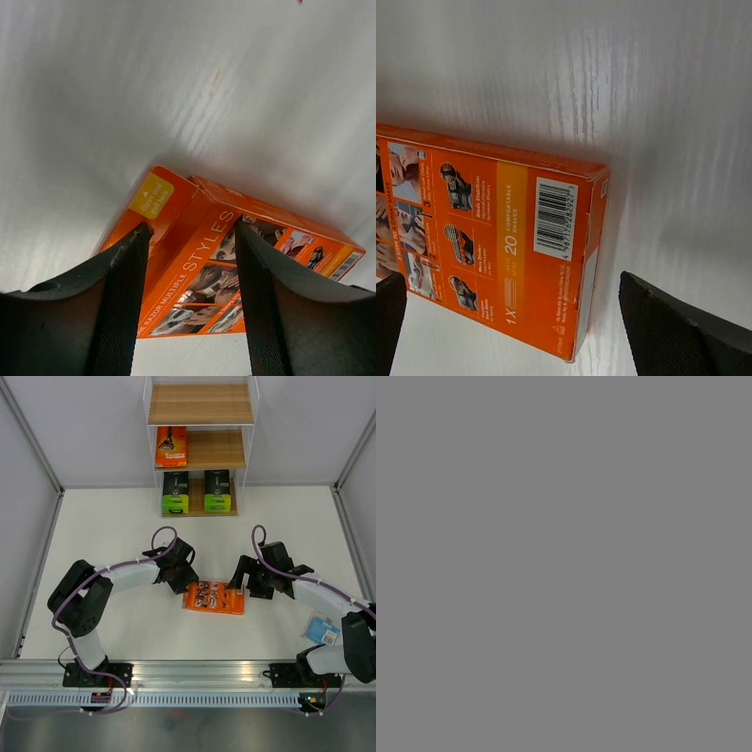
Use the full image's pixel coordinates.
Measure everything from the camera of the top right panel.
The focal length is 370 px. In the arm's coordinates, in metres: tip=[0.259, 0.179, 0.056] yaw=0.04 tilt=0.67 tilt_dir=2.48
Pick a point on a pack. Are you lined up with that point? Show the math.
Pack: pixel (470, 229)
Spot straight below the gripper: (540, 254)
Gap right in the image ≈ -0.038 m
Gap up in the image ≈ 0.004 m
Image right, in the arm's axes = (cos(yaw), sin(yaw)) = (cos(0.04), sin(0.04)) = (0.999, 0.040)
Image up, in the arm's axes = (-sin(yaw), cos(yaw)) = (-0.040, 0.999)
Move = gap right × image right + gap up × image up = -0.038 × (0.999, 0.040) + 0.004 × (-0.040, 0.999) = (-0.038, 0.002) m
New position = tip + move = (0.259, 0.179) + (-0.038, 0.002) = (0.221, 0.181) m
Distance to move = √((-0.038)² + 0.002²) = 0.038 m
Lined up (within 0.02 m)? 0.038 ≥ 0.02, so no
